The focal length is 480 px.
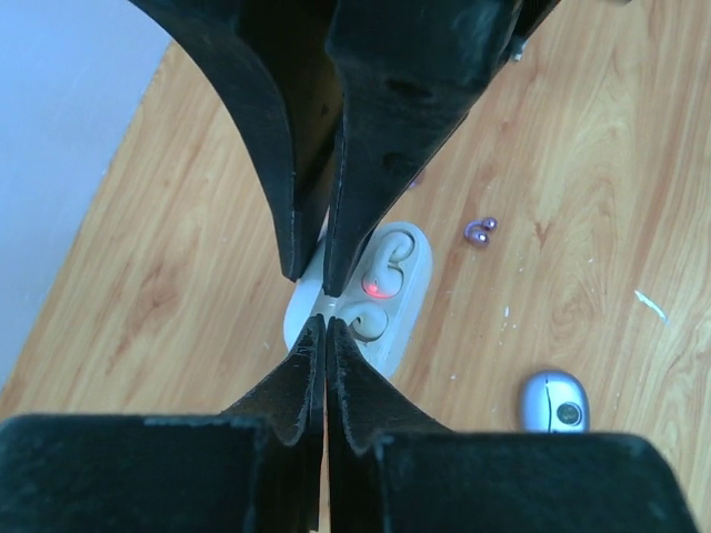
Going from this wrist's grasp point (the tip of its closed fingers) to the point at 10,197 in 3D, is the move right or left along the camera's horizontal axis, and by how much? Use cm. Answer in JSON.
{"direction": "left", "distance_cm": 35.5}

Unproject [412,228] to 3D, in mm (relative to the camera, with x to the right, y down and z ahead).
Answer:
(21, -14, 183)

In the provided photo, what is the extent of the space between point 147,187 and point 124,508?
582 millimetres

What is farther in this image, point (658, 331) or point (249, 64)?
point (658, 331)

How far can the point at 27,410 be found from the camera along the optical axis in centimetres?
50.6

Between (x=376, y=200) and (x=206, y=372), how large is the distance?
1.302ft

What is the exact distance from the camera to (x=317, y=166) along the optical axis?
0.413 ft

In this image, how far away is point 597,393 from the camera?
1.226 ft

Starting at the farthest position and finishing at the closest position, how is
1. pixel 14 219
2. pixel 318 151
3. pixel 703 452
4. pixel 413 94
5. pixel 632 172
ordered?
pixel 14 219 > pixel 632 172 > pixel 703 452 > pixel 318 151 > pixel 413 94

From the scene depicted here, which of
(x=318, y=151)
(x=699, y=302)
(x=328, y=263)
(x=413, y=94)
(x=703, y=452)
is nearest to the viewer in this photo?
(x=413, y=94)

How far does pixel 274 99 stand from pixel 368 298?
96 millimetres

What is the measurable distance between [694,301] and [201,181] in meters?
0.476

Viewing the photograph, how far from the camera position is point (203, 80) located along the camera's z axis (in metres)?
0.579

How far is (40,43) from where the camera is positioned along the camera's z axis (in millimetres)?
473

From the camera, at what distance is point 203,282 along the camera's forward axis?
0.494 meters

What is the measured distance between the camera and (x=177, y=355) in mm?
477

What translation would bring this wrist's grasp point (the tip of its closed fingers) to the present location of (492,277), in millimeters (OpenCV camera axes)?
(127, -10, 271)

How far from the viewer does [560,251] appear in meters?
0.411

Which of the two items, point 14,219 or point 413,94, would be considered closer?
point 413,94

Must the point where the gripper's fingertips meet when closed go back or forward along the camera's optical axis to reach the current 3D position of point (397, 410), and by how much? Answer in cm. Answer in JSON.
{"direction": "back", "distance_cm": 6.8}

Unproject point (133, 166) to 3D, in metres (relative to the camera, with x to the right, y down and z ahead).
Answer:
(-0.270, -0.122, 0.569)

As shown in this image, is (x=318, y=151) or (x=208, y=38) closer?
(x=208, y=38)

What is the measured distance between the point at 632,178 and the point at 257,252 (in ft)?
1.139

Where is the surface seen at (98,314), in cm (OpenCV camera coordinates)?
(-28.7, 5.4, 51.8)

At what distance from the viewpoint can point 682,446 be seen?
0.350 m

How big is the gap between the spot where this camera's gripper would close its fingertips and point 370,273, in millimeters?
35

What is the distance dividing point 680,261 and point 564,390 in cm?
14.2
